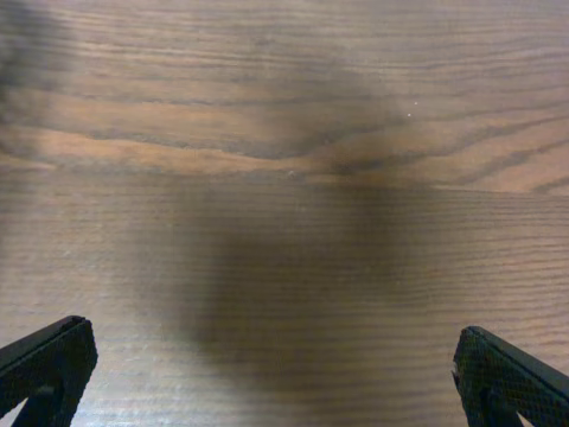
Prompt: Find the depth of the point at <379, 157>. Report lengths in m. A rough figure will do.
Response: ~0.24 m

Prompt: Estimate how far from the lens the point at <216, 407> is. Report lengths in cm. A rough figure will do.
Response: ~18 cm

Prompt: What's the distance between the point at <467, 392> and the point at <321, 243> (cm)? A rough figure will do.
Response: ~12 cm

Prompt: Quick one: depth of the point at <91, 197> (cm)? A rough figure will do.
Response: ~20 cm

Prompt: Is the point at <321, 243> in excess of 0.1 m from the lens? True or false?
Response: True

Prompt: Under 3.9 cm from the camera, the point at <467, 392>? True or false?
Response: False

